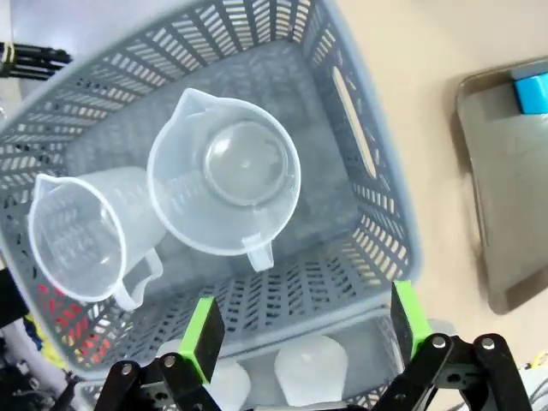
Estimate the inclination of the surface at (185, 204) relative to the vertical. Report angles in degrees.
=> 1 degree.
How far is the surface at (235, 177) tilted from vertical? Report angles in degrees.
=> 89 degrees.
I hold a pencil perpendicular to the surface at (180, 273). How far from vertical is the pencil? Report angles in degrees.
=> 5 degrees.
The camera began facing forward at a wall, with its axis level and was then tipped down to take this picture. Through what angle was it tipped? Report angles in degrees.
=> 78 degrees.
